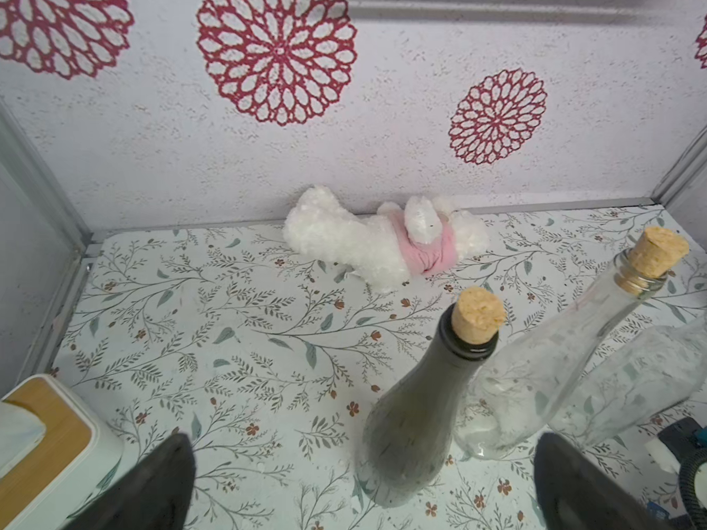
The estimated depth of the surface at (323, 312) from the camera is 54.2 centimetres.
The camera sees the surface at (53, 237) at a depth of 59.5 centimetres.
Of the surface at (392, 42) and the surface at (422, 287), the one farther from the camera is the surface at (422, 287).
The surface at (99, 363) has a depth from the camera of 48.7 centimetres.
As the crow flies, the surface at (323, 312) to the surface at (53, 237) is 45.6 centimetres.
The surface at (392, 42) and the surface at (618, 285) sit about 41.7 centimetres from each other.
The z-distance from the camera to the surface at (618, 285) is 21.5 centimetres.
